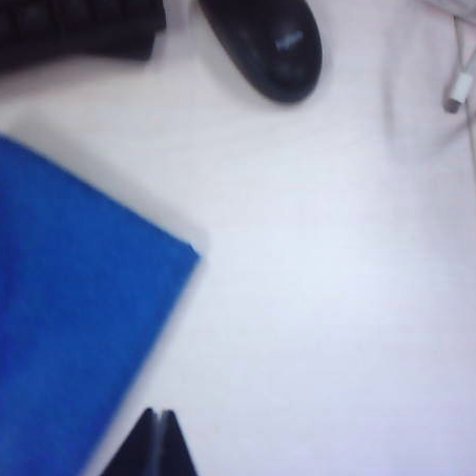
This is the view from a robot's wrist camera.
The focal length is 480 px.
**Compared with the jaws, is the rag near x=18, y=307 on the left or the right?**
left

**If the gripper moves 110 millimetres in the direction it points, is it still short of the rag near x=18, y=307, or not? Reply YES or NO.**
YES

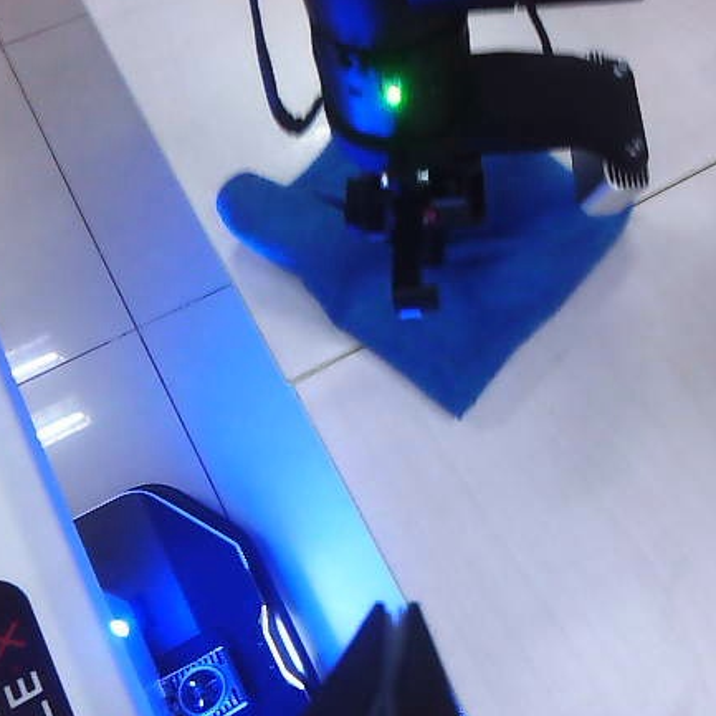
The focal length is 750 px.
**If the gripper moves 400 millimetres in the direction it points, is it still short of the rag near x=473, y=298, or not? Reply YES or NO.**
NO

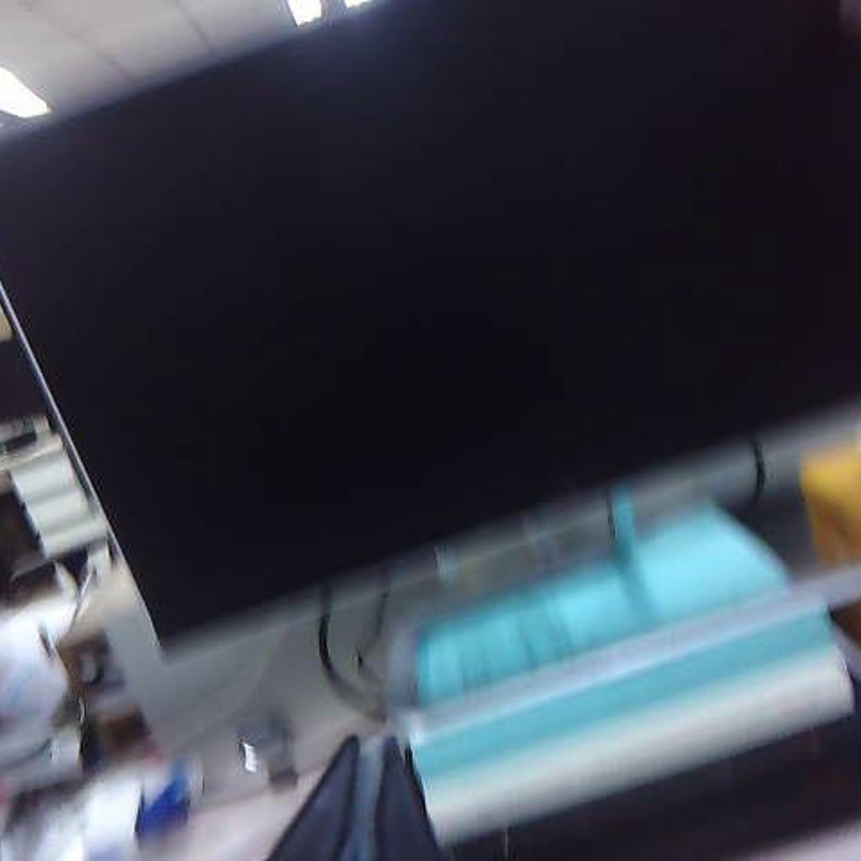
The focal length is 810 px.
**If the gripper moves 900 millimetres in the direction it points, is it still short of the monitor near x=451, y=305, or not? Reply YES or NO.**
NO

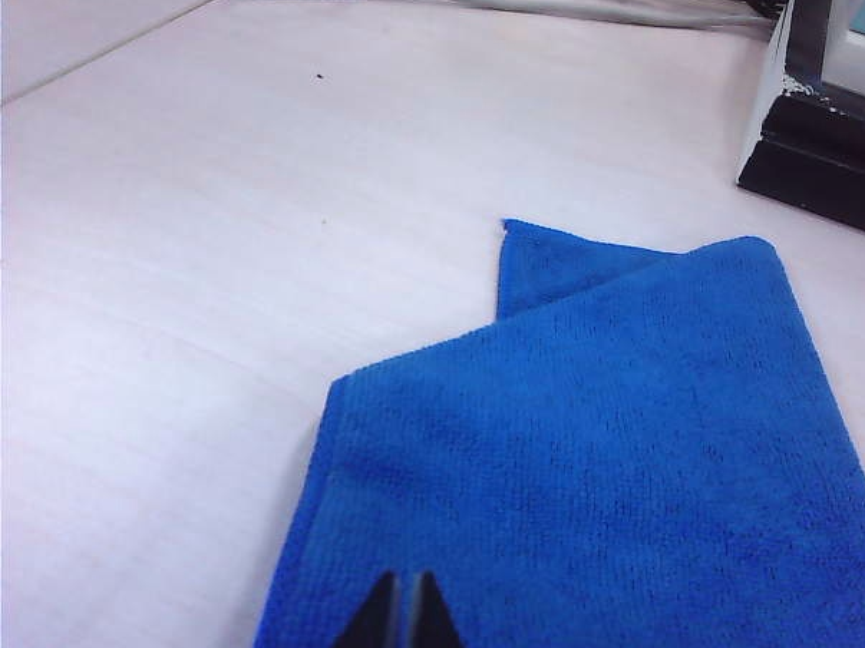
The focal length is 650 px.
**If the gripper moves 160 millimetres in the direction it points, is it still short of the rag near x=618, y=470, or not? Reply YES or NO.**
NO

